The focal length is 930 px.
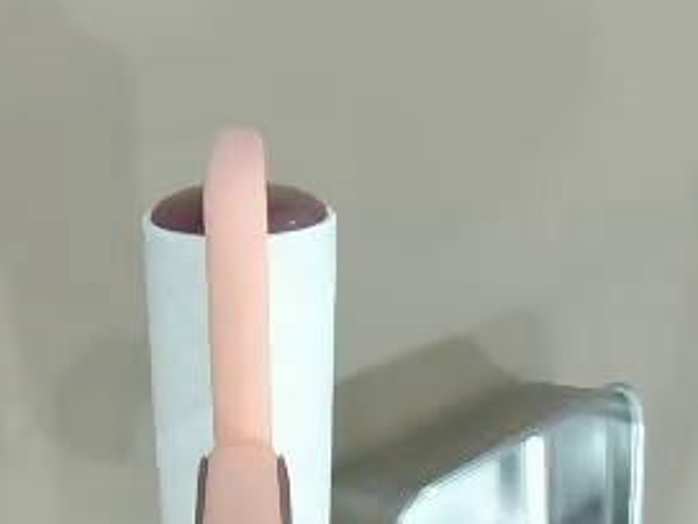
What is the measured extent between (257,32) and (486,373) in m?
0.194

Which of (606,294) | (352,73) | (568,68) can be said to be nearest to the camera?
(352,73)

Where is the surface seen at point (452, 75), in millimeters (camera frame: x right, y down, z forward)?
(46, -81, 402)

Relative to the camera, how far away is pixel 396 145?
379mm

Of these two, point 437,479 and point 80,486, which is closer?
point 80,486

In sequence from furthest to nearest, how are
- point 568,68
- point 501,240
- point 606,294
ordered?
point 606,294
point 568,68
point 501,240

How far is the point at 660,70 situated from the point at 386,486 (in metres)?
0.335

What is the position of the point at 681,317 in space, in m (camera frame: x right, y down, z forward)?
(0.217, 0.031, 0.582)

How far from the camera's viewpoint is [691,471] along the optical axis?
61.8 centimetres

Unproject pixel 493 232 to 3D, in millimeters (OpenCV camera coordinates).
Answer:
(67, -14, 427)

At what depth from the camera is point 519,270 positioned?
444 millimetres

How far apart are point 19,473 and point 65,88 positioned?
0.392 ft

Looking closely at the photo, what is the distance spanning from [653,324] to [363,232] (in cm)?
26.4

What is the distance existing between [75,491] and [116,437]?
22mm

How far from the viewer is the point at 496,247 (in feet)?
1.411

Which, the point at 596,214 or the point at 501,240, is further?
the point at 596,214

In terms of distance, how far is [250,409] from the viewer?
0.581ft

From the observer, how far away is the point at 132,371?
0.296m

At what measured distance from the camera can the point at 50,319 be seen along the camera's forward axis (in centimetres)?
27.3

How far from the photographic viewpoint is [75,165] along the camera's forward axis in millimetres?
277

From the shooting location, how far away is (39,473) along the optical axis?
0.894 feet

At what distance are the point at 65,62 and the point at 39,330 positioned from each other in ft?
0.271

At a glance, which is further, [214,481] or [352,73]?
[352,73]
